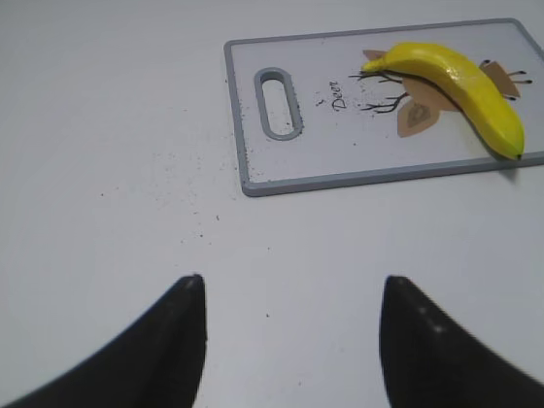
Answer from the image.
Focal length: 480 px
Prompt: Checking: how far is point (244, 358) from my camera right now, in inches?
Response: 13.5 in.

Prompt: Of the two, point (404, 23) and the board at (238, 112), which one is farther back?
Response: Point (404, 23).

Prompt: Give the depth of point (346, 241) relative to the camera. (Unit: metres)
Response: 0.400 m.

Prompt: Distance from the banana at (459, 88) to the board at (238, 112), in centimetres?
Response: 22.1 cm.

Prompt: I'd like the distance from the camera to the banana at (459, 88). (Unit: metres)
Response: 0.467 m.

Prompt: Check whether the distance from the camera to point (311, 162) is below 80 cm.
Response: Yes.

